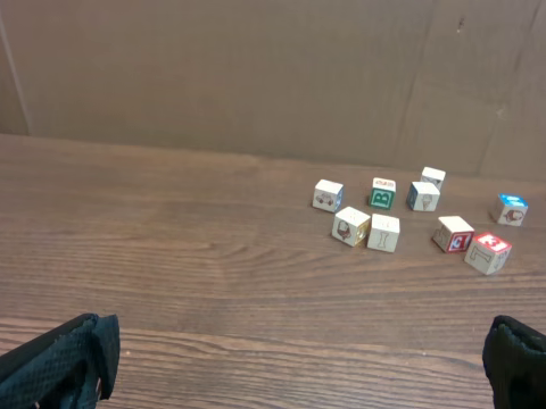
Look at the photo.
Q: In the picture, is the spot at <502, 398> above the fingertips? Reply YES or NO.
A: NO
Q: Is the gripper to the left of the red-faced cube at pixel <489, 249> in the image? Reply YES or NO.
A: YES
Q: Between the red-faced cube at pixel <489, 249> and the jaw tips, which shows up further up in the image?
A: the red-faced cube at pixel <489, 249>
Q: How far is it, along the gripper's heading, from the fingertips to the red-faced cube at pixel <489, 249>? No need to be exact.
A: 26 centimeters
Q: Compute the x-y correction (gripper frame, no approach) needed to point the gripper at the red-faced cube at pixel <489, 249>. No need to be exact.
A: right: 21 centimeters, down: 14 centimeters
